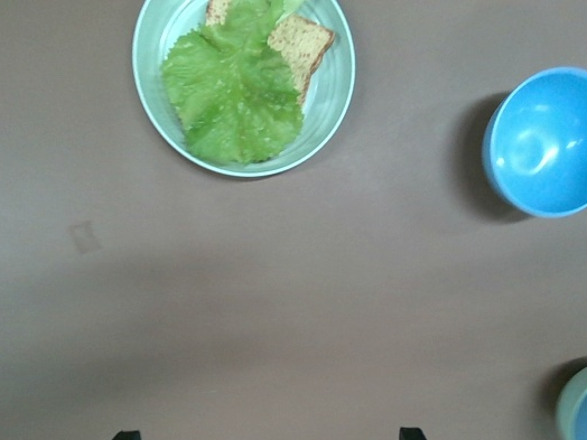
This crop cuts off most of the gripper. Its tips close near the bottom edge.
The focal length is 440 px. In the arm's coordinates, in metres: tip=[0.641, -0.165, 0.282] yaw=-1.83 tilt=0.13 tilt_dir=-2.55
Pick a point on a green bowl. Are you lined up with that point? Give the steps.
Green bowl: at (166, 19)
Where the gripper would land: (262, 286)
Offset right in the image: about -0.077 m
Offset up in the image: about 0.250 m
Image right, in the arm's axes = (cos(yaw), sin(yaw)) = (cos(-1.83), sin(-1.83)) = (-0.256, -0.967)
Image up, in the arm's axes = (-sin(yaw), cos(yaw)) = (0.967, -0.256)
Move = offset right * image right + offset up * image up = -0.077 * (-0.256, -0.967) + 0.250 * (0.967, -0.256) = (0.261, 0.010) m
New position = tip + move = (0.641, -0.165) + (0.261, 0.010) = (0.902, -0.155) m
Distance to move = sqrt(0.261^2 + 0.010^2) = 0.261 m
Lined up (within 0.02 m)? 0.261 >= 0.02, so no
